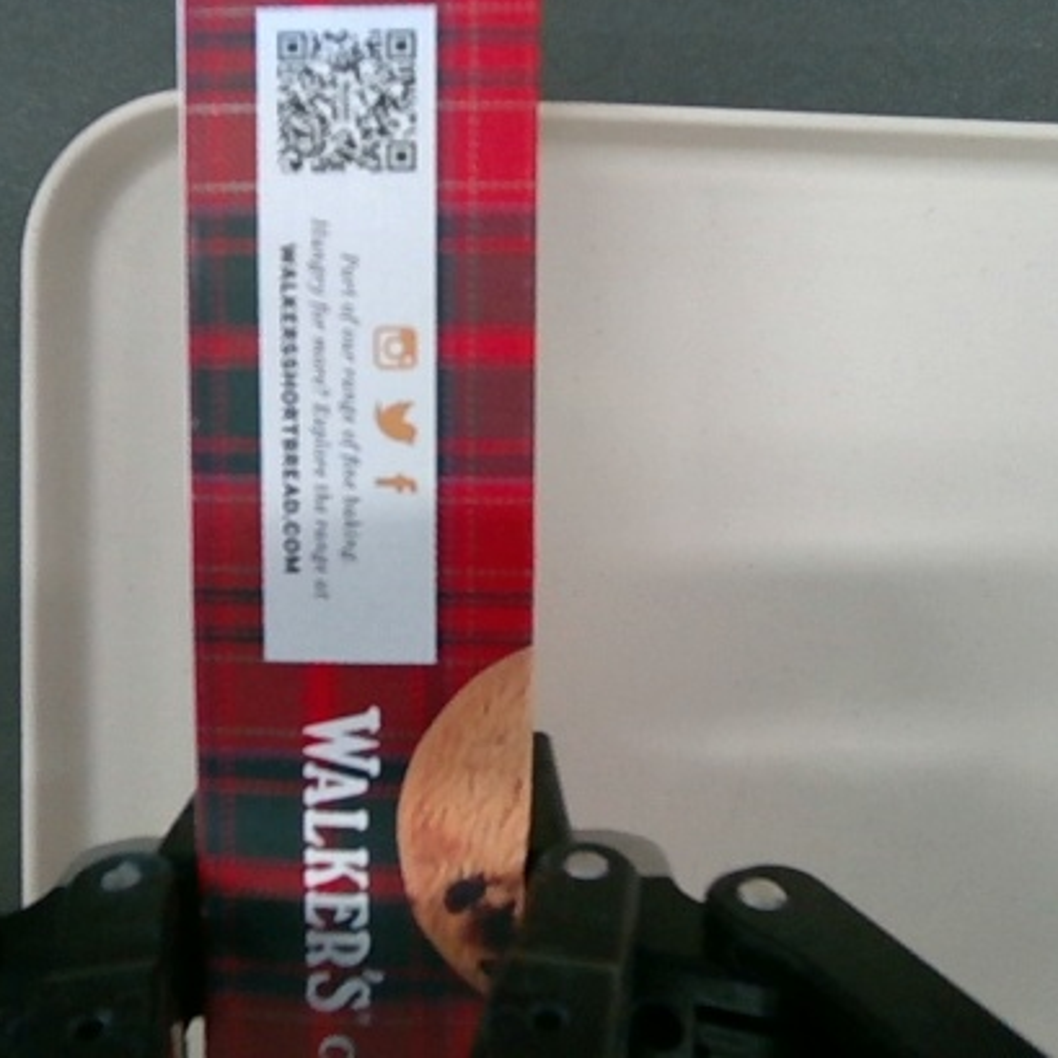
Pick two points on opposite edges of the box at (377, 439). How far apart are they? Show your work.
Real span ≈ 3.8 cm
Edges: (193, 442), (531, 437)
Span in the image = sqrt((531 - 193)^2 + (442 - 437)^2) = 338 px
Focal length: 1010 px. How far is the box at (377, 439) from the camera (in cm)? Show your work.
Depth = focal length * real span / span in the image = 1010 * 3.8 / 338 = 11.4 cm
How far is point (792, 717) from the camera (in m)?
0.215
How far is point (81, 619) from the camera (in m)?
0.206
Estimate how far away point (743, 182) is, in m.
0.209
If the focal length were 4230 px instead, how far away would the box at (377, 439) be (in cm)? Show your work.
Depth = focal length * real span / span in the image = 4230 * 3.8 / 338 = 47.6 cm
